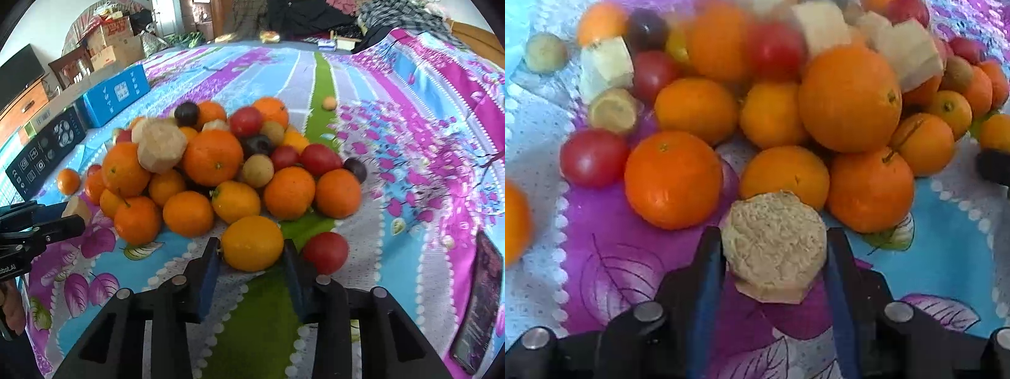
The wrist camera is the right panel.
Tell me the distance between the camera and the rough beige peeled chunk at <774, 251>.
About 104 millimetres
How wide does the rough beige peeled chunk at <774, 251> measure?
About 29 millimetres
